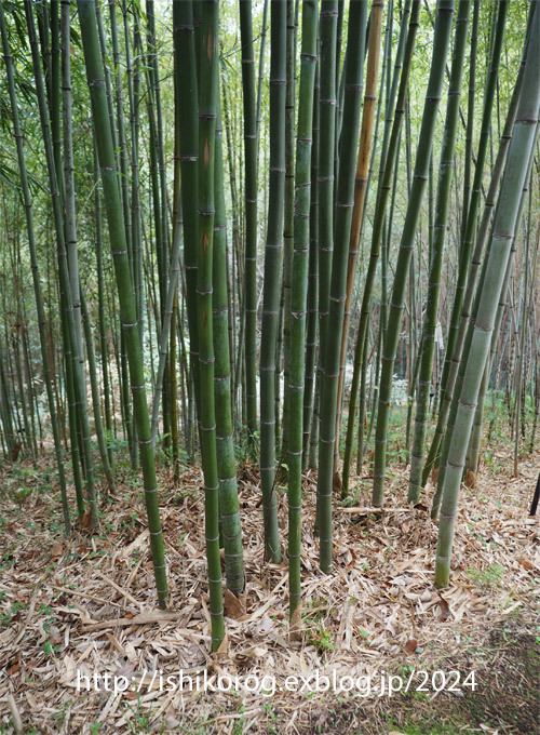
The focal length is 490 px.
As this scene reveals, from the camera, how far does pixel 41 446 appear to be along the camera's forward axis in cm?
411

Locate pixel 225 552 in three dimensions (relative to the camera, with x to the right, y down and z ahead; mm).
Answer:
(-142, 588, 1559)

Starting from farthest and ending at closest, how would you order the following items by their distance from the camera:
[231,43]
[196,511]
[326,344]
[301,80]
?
[231,43], [196,511], [326,344], [301,80]

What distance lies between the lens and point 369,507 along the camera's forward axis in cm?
213

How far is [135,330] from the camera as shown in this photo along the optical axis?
1283 millimetres

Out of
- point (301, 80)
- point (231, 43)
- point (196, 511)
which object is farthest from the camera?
point (231, 43)

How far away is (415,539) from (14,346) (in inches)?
144

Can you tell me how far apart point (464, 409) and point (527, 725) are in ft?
2.77

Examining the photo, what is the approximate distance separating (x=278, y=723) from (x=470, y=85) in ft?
7.71

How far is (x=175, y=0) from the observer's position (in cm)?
104

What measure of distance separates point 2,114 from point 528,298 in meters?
3.34

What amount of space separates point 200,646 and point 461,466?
997 millimetres

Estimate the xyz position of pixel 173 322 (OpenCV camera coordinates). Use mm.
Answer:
(-404, -187, 2055)

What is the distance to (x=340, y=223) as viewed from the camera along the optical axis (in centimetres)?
145

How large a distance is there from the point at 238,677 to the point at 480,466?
210 cm

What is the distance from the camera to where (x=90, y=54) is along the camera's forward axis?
3.49 feet

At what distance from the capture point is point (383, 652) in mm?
1506

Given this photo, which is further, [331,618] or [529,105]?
[331,618]

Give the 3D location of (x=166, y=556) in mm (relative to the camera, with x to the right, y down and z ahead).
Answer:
(-391, 714, 1862)

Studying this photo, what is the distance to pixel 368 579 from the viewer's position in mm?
1774

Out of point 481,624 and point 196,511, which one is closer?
point 481,624

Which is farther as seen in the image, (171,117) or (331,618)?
(171,117)

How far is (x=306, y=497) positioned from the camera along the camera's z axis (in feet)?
7.05
